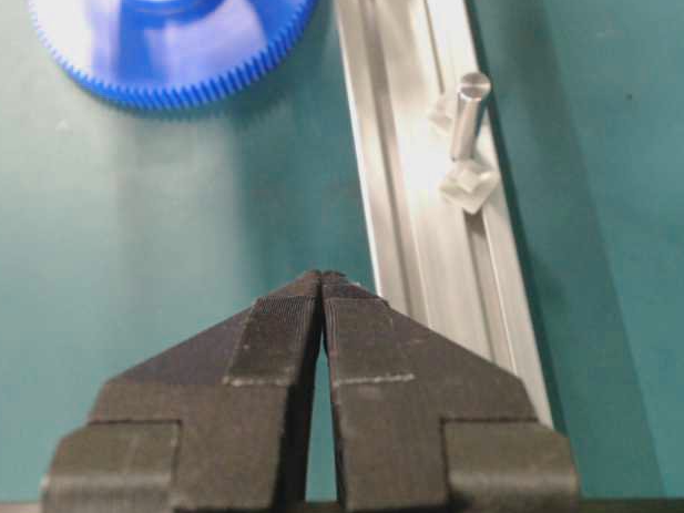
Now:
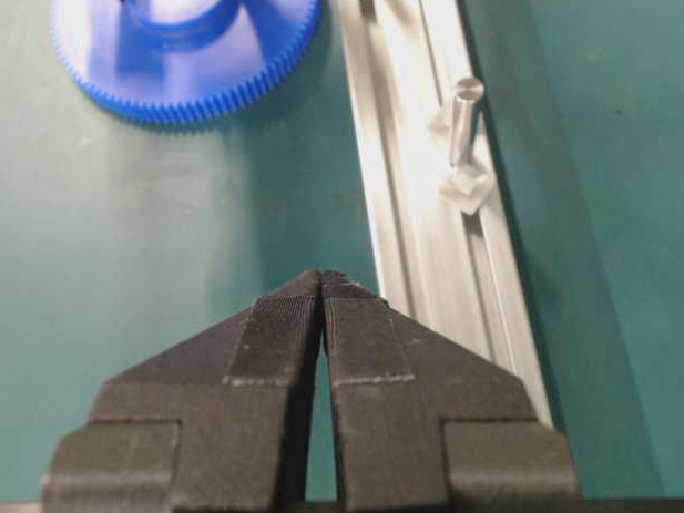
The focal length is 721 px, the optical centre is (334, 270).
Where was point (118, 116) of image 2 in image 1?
[99, 99]
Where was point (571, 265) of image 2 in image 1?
[576, 264]
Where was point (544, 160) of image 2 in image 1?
[549, 151]
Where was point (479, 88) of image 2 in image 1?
[485, 85]
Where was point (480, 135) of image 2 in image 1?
[484, 128]
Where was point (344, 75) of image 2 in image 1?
[339, 58]
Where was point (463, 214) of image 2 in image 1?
[465, 213]
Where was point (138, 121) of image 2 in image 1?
[120, 104]
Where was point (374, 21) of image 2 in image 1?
[372, 2]
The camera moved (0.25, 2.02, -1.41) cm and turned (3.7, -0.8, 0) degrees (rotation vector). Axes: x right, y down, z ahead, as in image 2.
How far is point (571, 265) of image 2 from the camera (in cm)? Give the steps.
In image 1: (576, 264)
Lens distortion: small
Corrected for the turn = (576, 264) rotated by (-3.7, 0.8, 0) degrees = (588, 311)
Disparity in y = 311 - 265 = 46 px
Pixels from centre = 311 - 270 = 41 px
Depth = (focal length * move down - pixels from centre * move ahead) / disparity = (721 * 2.02 - 41 * (-1.41)) / 46 = (1456.42 - (-57.81)) / 46 = 1514.23 / 46 = 32.9 cm
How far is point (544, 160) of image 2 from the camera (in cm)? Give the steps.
In image 1: (549, 151)
Lens distortion: small
Corrected for the turn = (549, 151) rotated by (-3.7, 0.8, 0) degrees = (558, 198)
Disparity in y = 198 - 160 = 38 px
Pixels from centre = 198 - 270 = -72 px
Depth = (focal length * move down - pixels from centre * move ahead) / disparity = (721 * 2.02 - (-72) * (-1.41)) / 38 = (1456.42 - 101.52) / 38 = 1354.9 / 38 = 35.7 cm
